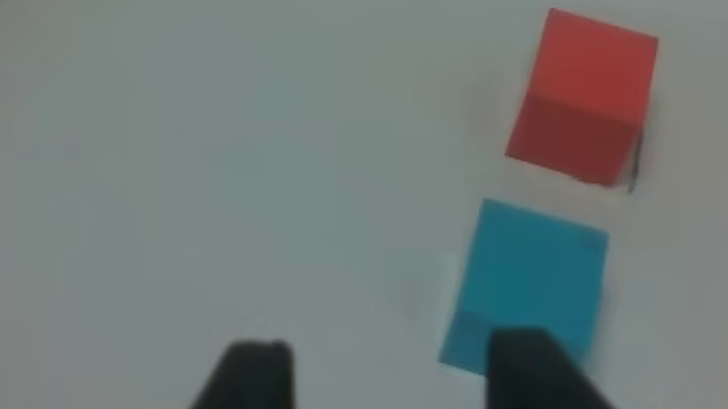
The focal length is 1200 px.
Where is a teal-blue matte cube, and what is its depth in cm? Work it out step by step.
Position in the image: (529, 290)
Opposite edges: (461, 280), (596, 317)
Size in pixels = sqrt((596 - 461)^2 + (317 - 280)^2) = 140 px
Real size: about 4.1 cm
Depth = focal length * real size / size in pixels = 1200 * 4.1 / 140 = 35.1 cm
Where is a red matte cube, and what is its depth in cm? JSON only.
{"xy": [585, 98], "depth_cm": 40.7}
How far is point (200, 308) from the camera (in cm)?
38.4
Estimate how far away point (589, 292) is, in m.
0.362
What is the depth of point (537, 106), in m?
0.411
